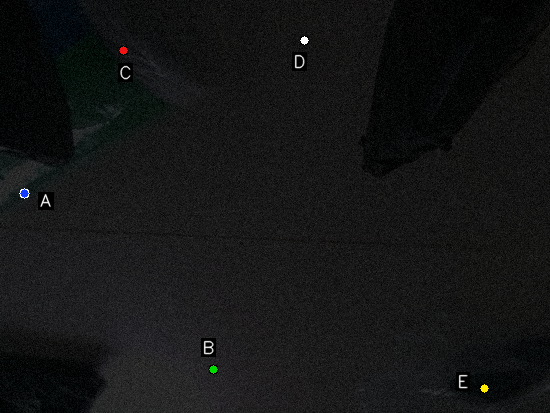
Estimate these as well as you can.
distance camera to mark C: 11.7cm
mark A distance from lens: 16.9cm
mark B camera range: 43.0cm
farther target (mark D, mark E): mark E
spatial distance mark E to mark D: 41.3cm
